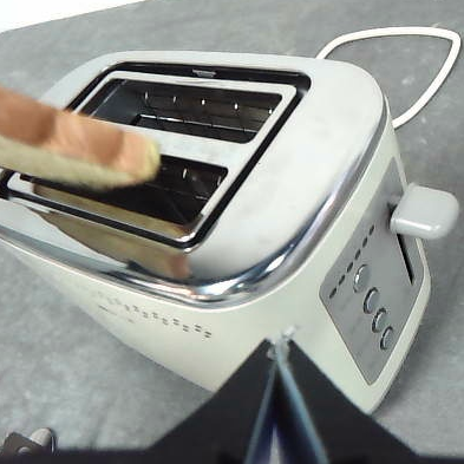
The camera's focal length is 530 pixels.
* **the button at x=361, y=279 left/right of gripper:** right
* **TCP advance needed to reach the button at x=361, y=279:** 0.120 m
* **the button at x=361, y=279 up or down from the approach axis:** down
